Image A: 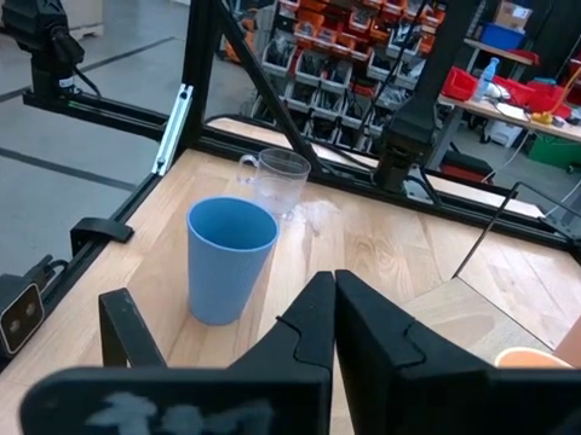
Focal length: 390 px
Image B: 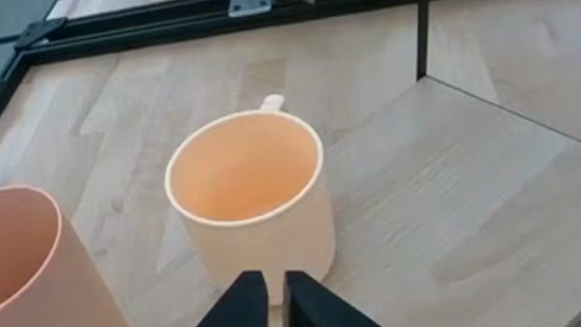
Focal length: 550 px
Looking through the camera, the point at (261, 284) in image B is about 10 centimeters away.
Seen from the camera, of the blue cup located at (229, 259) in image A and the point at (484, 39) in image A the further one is the point at (484, 39) in image A.
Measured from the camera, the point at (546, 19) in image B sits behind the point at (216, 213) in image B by 23 centimeters.
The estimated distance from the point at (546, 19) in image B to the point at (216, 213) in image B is 41 centimeters.
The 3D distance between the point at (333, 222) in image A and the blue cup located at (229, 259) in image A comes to 30 centimeters.
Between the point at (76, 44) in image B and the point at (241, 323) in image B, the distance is 68 centimeters.
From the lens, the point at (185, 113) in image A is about 61 centimeters away.
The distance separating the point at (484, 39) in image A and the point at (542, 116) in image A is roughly 217 centimeters.
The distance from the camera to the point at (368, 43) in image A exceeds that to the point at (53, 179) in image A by 29 centimeters.
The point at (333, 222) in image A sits 59 centimeters from the camera.
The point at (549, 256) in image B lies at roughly 32 centimeters from the camera.
